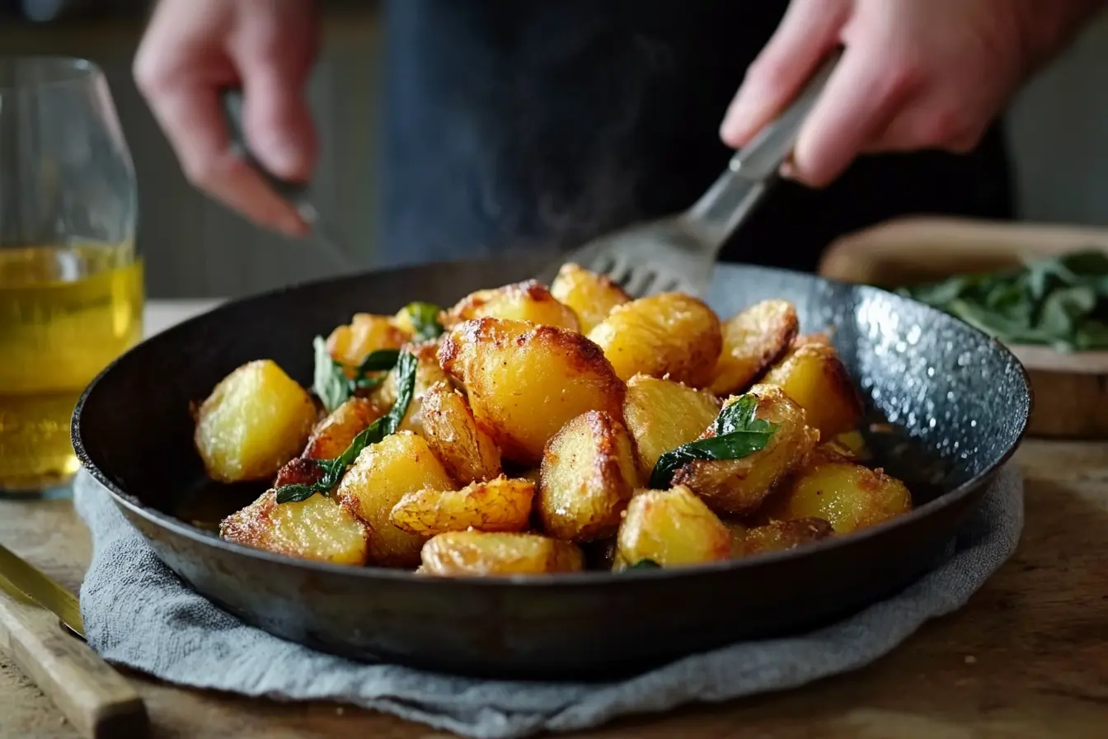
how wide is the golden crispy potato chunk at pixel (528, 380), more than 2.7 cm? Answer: Yes
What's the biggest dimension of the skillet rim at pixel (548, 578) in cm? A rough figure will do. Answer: Looks like 26 cm.
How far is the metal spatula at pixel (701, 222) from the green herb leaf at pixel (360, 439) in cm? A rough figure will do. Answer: That's roughly 21 cm.
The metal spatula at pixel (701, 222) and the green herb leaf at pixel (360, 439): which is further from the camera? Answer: The more distant is the metal spatula.
